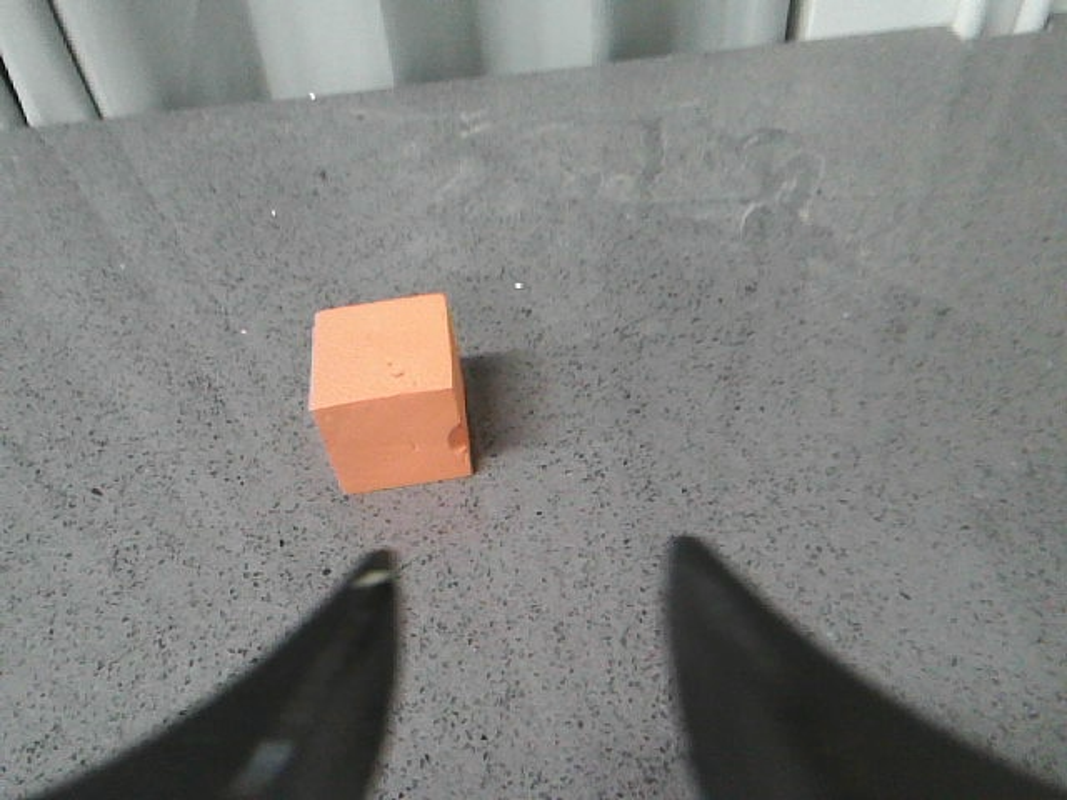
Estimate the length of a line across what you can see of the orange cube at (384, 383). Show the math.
Actual span ≈ 8.2 cm
Edge pixels: (372, 304), (400, 485)
Span in pixels = √((400 - 372)² + (485 - 304)²) = 183 px
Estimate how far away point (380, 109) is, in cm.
60.3
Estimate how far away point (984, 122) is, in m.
0.529
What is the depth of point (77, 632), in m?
0.340
